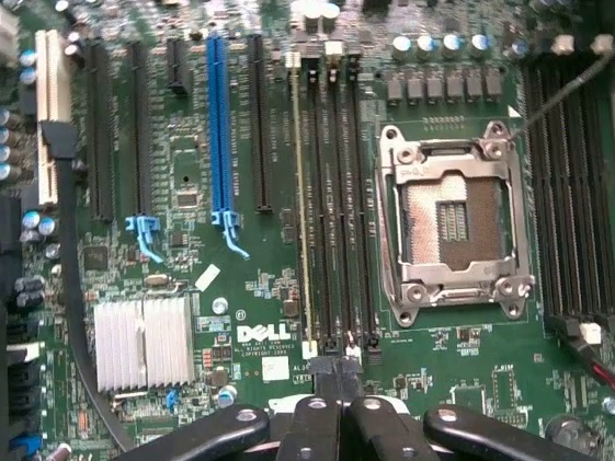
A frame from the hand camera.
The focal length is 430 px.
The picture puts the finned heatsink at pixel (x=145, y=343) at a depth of 0.21 m.
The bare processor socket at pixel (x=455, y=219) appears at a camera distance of 0.22 m.
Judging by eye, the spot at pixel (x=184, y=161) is 0.22 m from the camera.
